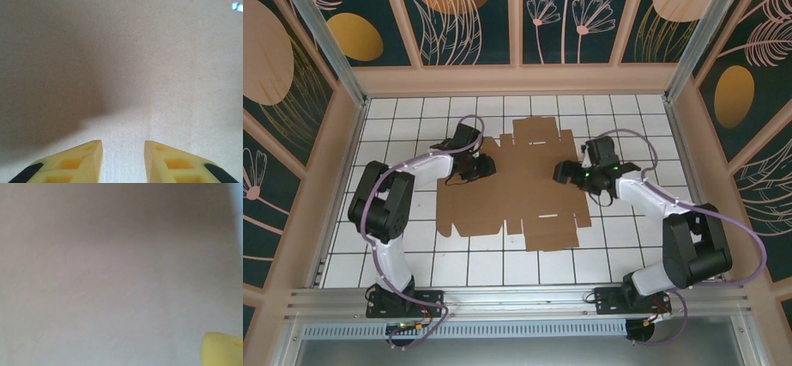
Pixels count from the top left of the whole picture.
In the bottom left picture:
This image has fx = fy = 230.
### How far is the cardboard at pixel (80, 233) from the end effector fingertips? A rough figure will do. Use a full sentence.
From the fingertips, the distance to the cardboard at pixel (80, 233) comes to 11 cm.

